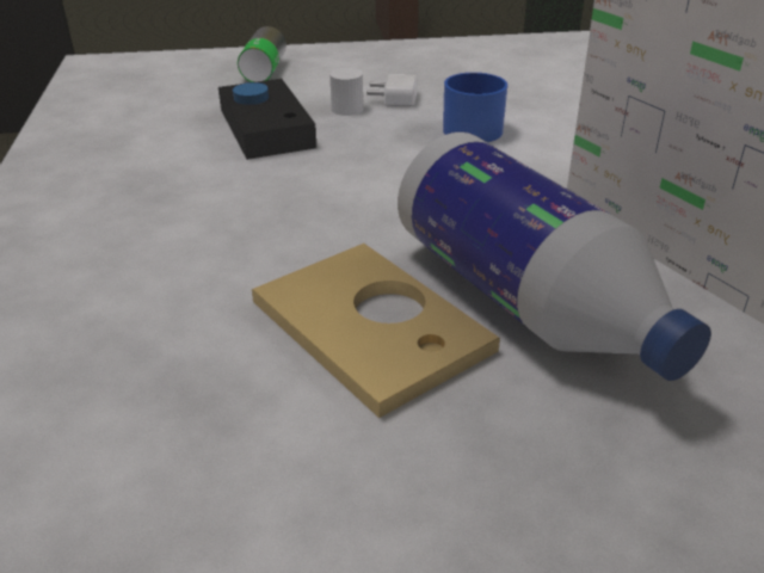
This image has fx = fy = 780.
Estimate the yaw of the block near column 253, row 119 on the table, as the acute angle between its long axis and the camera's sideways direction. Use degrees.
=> 70 deg
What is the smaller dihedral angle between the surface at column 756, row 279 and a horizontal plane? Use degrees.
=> 90 deg
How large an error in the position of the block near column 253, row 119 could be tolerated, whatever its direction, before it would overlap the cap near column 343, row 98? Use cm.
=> 3.2 centimeters
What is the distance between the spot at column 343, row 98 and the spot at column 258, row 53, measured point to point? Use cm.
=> 10.8 centimeters
